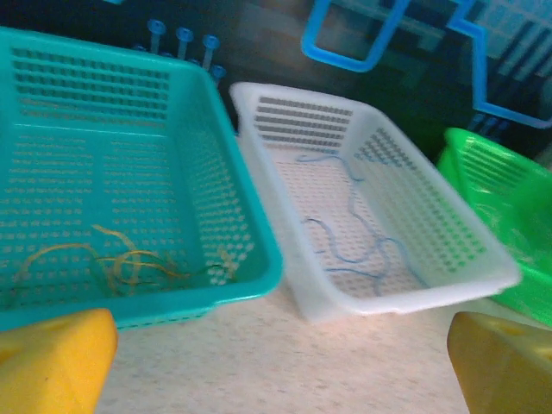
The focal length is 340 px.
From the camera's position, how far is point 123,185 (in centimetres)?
39.0

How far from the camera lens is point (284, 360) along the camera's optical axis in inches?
12.41

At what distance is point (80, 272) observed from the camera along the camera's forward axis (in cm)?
30.3

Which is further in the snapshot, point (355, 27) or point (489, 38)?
point (489, 38)

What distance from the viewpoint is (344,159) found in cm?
58.3

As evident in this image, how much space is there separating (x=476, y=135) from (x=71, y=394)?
76.1 centimetres

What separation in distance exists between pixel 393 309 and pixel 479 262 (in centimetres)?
19.3

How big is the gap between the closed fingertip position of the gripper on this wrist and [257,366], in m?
0.238

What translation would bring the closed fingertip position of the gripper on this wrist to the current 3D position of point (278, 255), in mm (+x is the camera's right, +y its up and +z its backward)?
(0, -4, -169)

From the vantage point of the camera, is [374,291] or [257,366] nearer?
[257,366]

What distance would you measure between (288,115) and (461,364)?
0.455m

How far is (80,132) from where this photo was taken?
0.427m

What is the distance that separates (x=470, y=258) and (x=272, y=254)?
27.5 centimetres

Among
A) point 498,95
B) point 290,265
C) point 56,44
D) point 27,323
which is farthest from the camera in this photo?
point 498,95

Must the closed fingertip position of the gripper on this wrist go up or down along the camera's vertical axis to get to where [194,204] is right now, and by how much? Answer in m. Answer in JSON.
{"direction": "up", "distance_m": 0.036}

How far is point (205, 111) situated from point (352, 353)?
31.6cm

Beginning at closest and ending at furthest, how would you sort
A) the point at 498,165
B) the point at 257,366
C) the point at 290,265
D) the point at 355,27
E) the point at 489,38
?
the point at 257,366, the point at 290,265, the point at 355,27, the point at 489,38, the point at 498,165

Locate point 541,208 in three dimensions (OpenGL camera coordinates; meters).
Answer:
(0.518, -0.003, -0.649)

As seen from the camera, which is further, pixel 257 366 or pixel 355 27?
pixel 355 27

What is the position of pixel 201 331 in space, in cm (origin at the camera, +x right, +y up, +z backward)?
(-6.9, -11.5, -30.8)

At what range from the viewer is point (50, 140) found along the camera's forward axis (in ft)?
1.315

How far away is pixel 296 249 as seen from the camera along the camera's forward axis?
0.286 metres

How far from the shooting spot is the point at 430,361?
0.370 m

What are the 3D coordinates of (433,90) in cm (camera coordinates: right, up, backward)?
(28.4, 21.0, -60.1)

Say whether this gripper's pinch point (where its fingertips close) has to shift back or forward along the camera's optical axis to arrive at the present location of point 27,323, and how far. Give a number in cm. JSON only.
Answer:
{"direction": "forward", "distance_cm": 7.8}

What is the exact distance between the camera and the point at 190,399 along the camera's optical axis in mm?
267

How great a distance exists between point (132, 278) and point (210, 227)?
8.8 centimetres
